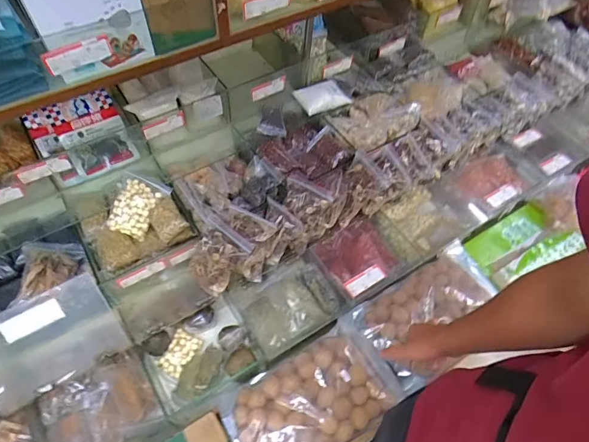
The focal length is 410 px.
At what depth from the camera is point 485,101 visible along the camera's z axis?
1.057m

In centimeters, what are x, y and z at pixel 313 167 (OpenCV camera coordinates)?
(4.6, -13.0, 98.6)

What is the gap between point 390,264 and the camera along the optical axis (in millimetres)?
945

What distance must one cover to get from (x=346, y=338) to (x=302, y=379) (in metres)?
0.124

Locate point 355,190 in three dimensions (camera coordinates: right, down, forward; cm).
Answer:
(13.3, -6.7, 90.4)

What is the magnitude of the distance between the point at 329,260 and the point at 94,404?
22.40 inches

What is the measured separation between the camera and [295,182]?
86.9 cm

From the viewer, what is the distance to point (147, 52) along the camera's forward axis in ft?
2.110

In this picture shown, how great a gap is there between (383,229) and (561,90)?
0.618 m

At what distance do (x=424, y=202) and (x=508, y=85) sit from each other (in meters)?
0.368

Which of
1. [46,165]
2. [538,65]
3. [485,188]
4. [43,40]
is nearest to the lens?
[43,40]

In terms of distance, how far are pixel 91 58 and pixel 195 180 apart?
1.241 ft

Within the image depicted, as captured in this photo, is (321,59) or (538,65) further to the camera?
(538,65)

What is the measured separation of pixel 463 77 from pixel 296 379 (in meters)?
0.923

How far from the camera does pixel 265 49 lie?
44.61 inches

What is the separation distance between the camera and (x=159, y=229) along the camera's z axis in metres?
0.853

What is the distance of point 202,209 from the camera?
86.3 cm

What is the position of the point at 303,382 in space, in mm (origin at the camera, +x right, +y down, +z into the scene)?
(16, 303, 772)

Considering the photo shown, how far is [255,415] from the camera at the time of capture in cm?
72.9

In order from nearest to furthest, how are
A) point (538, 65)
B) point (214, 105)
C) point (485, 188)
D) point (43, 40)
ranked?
point (43, 40) → point (214, 105) → point (485, 188) → point (538, 65)

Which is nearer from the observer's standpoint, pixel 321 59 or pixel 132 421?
pixel 132 421

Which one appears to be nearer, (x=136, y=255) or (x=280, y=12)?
(x=280, y=12)

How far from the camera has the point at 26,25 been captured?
53.4 centimetres
